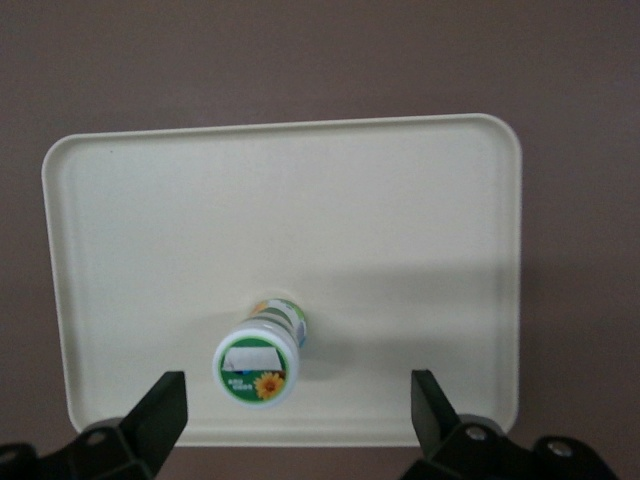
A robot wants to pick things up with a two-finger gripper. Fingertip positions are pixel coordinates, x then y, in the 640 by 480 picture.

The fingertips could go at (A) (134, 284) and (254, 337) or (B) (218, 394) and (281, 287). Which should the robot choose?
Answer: B

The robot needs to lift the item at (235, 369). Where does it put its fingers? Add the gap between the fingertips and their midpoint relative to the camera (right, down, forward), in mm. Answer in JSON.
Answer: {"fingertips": [[215, 325], [312, 377]], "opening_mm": 72, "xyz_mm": [-39, 73, 251]}

